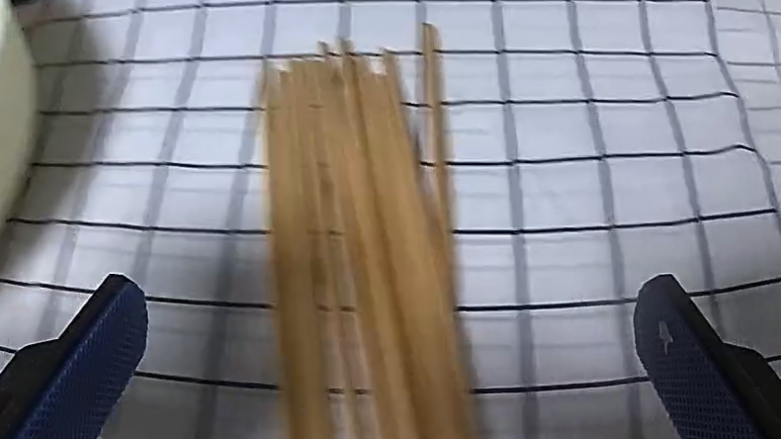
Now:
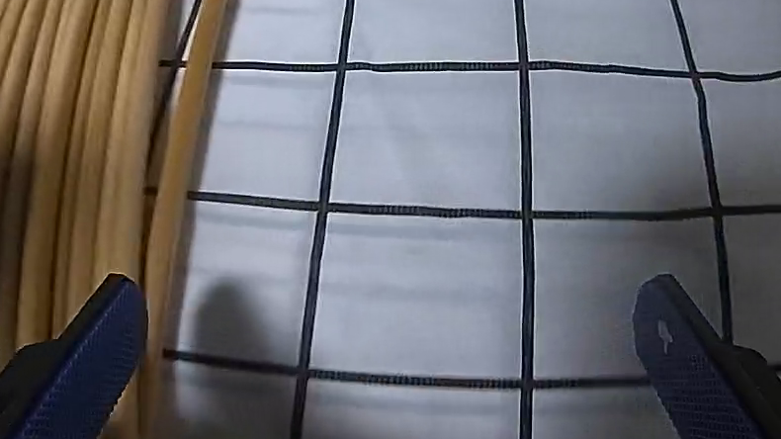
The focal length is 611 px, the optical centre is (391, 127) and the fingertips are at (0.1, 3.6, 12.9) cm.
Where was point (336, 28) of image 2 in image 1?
[504, 141]
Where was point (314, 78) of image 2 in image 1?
[499, 169]
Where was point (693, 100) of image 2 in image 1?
[683, 168]
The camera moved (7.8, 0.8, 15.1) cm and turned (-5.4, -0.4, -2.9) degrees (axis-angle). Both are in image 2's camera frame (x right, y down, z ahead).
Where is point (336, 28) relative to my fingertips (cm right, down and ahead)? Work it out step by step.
Same point in image 1: (504, 141)
Lens distortion: small
Corrected for the turn = (504, 141) rotated by (5.4, 0.4, 2.9) degrees = (509, 89)
Shift in x = 509 − 336 = 173 px
Pixels from centre = 509 − 391 = 118 px
Depth = (focal length × move right − pixels from centre × move ahead) ÷ shift = (611 × 7.8 − 118 × 15.1) ÷ 173 = (4765.8 − 1781.8) ÷ 173 = 2984 ÷ 173 = 17.2 cm
Right of the camera = (x − centre x) × depth ÷ focal length = (336 − 391) × 17.2 ÷ 611 = -1.5 cm
Down from the camera = (y − centre y) × depth ÷ focal length = (28 − 127) × 17.2 ÷ 611 = -2.8 cm
Offset = (right, down, depth) − fingertips = (-1.5, -2.8, 17.2) − (0.1, 3.6, 12.9) = (-1.6, -6.4, 4.3) cm
If I closed now, would that point be between the fingertips? no
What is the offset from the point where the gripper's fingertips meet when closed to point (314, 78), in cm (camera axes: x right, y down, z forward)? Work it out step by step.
Same point in image 1: (499, 169)
Lens distortion: small
Corrected for the turn = (499, 169) rotated by (5.4, 0.4, 2.9) degrees = (502, 117)
Shift in x = 502 − 314 = 188 px
Pixels from centre = 502 − 391 = 111 px
Depth = (focal length × move right − pixels from centre × move ahead) ÷ shift = (611 × 7.8 − 111 × 15.1) ÷ 188 = (4765.8 − 1676.1) ÷ 188 = 3089.7 ÷ 188 = 16.4 cm
Right of the camera = (x − centre x) × depth ÷ focal length = (314 − 391) × 16.4 ÷ 611 = -2.1 cm
Down from the camera = (y − centre y) × depth ÷ focal length = (78 − 127) × 16.4 ÷ 611 = -1.3 cm
Offset = (right, down, depth) − fingertips = (-2.1, -1.3, 16.4) − (0.1, 3.6, 12.9) = (-2.2, -4.9, 3.5) cm
If I closed now, would that point be between the fingertips? no
